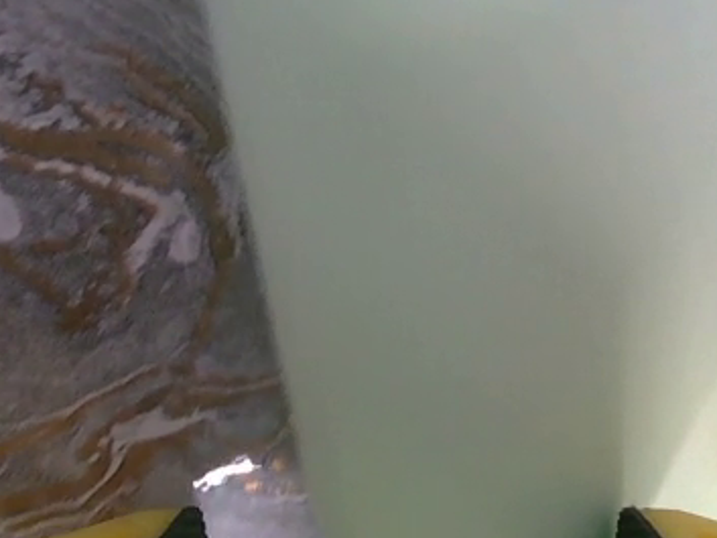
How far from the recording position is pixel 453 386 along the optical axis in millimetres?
104

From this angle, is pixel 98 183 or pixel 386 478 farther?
pixel 386 478

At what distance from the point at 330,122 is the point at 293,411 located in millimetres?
35

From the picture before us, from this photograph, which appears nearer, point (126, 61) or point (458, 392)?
point (126, 61)

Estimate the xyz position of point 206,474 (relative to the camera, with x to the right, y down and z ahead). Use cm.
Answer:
(-1.8, 2.4, 9.6)

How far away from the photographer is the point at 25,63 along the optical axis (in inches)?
3.05

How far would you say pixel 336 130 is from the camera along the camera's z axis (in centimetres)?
9.0

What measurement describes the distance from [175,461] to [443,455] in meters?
0.04

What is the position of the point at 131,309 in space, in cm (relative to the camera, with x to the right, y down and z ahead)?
(-2.5, 0.4, 8.8)

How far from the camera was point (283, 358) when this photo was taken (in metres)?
0.10

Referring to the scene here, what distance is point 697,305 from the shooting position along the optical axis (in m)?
0.11

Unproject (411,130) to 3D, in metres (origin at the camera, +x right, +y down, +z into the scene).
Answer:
(0.006, -0.016, 0.092)

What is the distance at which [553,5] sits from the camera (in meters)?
0.09

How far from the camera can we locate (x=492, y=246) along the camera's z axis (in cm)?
10.0

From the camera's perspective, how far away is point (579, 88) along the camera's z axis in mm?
98

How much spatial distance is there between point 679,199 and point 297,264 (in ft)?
0.18

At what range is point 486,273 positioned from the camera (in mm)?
101

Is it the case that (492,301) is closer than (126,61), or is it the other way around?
(126,61)

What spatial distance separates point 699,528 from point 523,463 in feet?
0.10

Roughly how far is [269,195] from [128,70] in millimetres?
20

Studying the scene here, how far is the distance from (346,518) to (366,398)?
0.02 m
